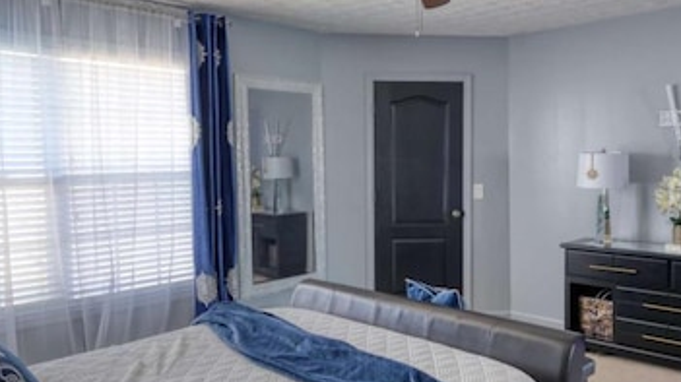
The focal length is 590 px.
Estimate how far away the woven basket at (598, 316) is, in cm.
414.8
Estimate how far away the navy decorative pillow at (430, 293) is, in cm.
283.3
